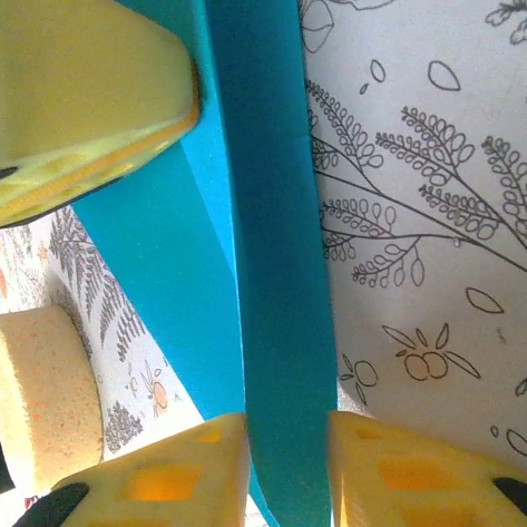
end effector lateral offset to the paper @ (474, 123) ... right 2.9 cm
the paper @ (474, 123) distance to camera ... 6.8 cm
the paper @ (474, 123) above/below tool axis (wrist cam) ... up 6.4 cm
